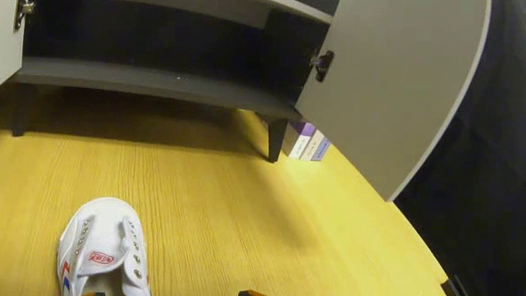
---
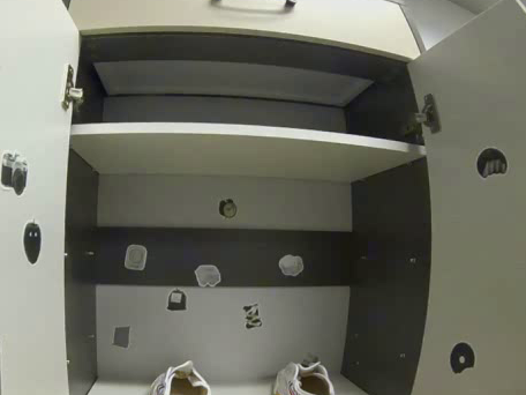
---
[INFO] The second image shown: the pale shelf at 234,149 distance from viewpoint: 53.7 centimetres
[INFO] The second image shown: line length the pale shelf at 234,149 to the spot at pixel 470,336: 41.9 centimetres
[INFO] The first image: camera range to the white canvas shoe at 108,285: 18.7 centimetres
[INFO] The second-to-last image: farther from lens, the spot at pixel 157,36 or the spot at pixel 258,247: the spot at pixel 157,36
